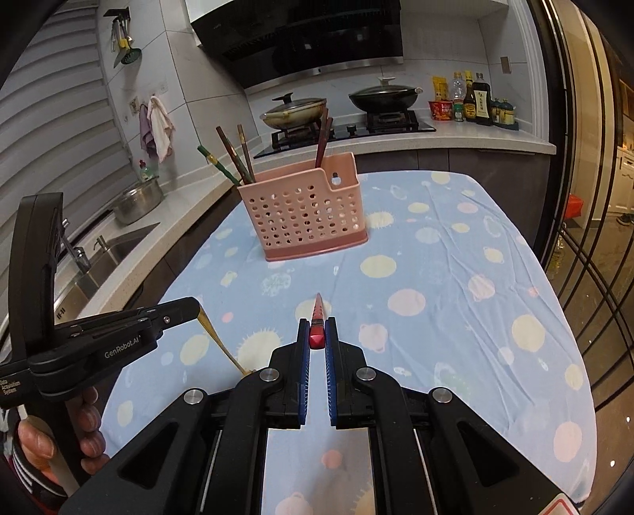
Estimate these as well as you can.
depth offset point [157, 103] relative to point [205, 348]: 38.5 cm
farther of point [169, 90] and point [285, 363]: Point [169, 90]
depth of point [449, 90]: 94.2 cm
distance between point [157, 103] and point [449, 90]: 143.8 cm
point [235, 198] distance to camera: 87.1 cm
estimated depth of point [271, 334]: 30.7 cm
